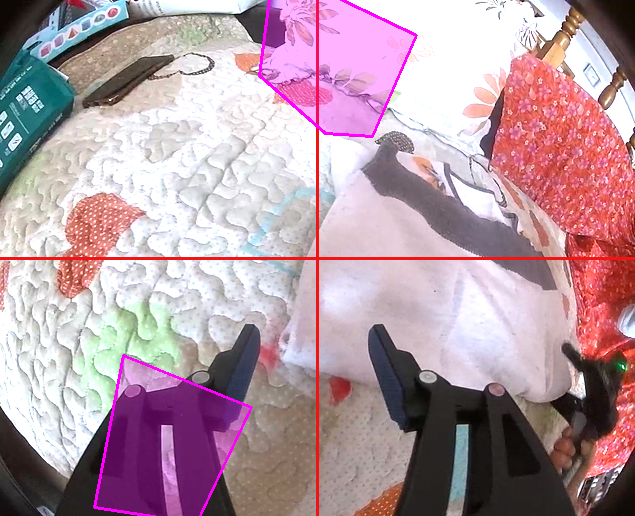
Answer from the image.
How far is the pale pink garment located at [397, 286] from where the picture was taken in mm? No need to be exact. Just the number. 168
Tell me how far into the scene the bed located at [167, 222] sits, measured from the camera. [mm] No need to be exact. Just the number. 155
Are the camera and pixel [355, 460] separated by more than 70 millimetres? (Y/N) Y
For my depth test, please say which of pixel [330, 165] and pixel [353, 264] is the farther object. pixel [330, 165]
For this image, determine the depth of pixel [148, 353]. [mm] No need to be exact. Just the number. 115
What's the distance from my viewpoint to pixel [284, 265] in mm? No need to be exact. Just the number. 178
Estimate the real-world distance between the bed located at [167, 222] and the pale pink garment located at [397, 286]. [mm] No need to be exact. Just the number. 175
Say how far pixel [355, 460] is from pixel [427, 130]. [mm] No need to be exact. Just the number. 432
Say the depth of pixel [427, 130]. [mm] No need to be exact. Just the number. 323
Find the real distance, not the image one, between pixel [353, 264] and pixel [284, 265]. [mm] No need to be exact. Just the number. 50
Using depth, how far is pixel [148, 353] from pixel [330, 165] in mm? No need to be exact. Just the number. 232
